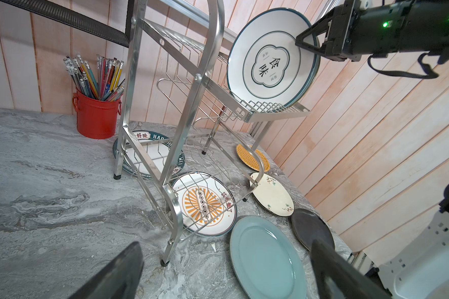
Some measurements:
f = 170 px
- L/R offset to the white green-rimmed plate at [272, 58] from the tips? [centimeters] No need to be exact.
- Roughly 11 centimeters right.
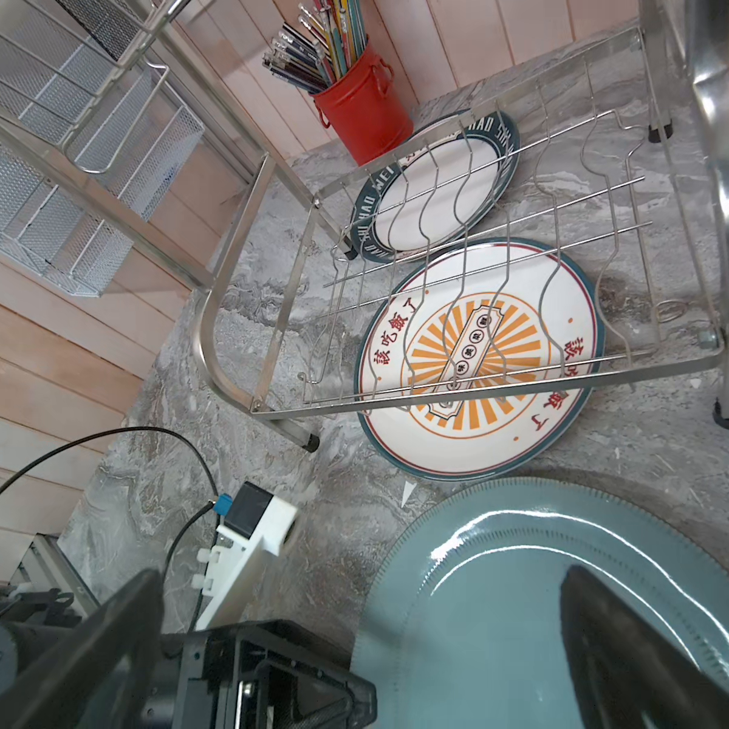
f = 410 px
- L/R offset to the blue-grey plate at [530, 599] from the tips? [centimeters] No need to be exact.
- Roughly 10 centimeters right.
